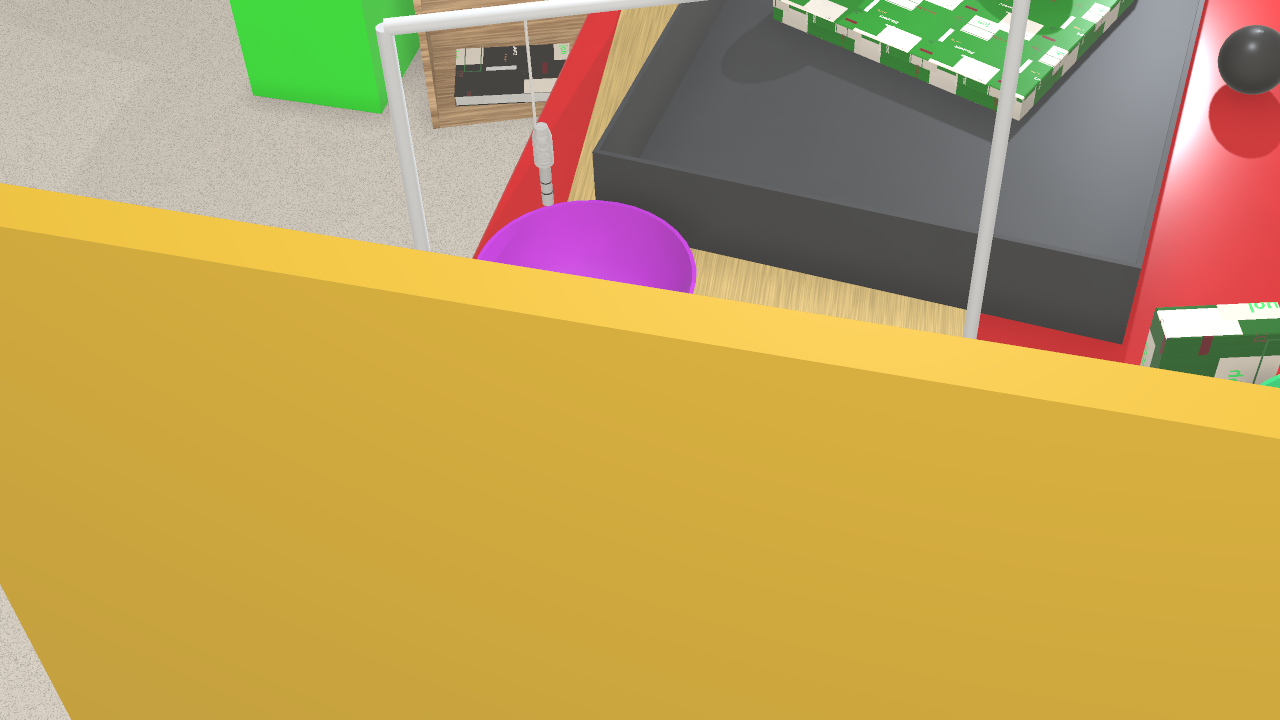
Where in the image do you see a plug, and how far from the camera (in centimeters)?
[544,160], 91.2 centimeters

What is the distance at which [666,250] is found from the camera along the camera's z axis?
124.9 cm

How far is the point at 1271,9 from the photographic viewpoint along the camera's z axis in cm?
147.8

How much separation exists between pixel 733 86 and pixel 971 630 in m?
0.89

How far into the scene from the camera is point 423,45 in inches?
106.83

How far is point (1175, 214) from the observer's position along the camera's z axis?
4.279 feet

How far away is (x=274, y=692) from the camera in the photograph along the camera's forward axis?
755 millimetres

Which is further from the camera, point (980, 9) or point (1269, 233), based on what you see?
point (980, 9)

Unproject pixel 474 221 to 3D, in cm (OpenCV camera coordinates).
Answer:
(-26.0, -21.8, 267.7)

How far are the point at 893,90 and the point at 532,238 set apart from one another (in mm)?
351

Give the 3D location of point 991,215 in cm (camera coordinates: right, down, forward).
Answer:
(20.5, -8.4, 99.4)

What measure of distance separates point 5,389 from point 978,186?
865mm

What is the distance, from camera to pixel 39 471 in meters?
0.67

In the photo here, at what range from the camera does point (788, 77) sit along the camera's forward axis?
142.8 centimetres

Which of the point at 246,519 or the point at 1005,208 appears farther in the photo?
the point at 1005,208

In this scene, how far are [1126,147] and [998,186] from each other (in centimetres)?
42.1

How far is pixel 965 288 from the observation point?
4.019 ft
